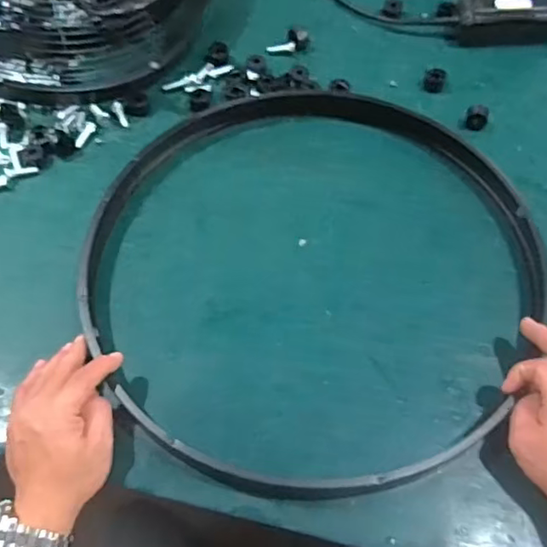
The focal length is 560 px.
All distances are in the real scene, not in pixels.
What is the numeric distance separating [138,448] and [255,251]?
232 millimetres

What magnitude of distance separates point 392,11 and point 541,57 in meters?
0.200

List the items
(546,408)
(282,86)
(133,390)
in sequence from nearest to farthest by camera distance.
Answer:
(546,408)
(133,390)
(282,86)

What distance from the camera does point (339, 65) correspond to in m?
0.749

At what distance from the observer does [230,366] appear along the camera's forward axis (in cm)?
51.4

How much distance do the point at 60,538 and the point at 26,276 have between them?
0.275 meters

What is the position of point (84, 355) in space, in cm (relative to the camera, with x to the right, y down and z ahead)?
(-16.7, 7.5, 48.4)

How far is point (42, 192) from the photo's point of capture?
63.9cm

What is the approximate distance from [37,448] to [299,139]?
0.426 metres

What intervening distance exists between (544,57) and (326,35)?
0.276 metres

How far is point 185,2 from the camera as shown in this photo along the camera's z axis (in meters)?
0.799

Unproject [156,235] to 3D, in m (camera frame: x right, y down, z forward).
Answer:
(-0.124, -0.035, 0.600)

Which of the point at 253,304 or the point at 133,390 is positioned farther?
the point at 253,304

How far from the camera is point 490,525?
424mm

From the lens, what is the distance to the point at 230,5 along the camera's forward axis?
80.9 centimetres

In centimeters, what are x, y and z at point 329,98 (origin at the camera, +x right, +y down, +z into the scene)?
(6.3, -19.1, 67.5)

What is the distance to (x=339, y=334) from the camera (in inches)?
20.94

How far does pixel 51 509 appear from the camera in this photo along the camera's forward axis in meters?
0.403

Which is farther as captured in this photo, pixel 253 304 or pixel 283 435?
pixel 253 304

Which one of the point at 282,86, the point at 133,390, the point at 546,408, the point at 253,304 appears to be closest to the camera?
the point at 546,408

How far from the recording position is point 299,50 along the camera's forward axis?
758 millimetres

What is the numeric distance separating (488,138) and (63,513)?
1.974ft
